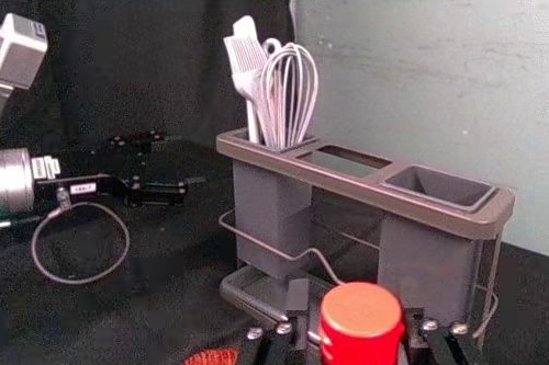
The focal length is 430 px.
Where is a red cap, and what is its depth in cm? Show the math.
Position in the image: (361, 331)
Endpoints: (318, 332), (404, 332)
Size in the image = 404 - 318 = 86 px
Physical size ≈ 2.8 cm
Depth = focal length × physical size / size in the image = 430 × 2.8 / 86 = 14.0 cm
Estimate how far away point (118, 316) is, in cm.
38.5
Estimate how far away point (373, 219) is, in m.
0.572
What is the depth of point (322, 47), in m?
0.967
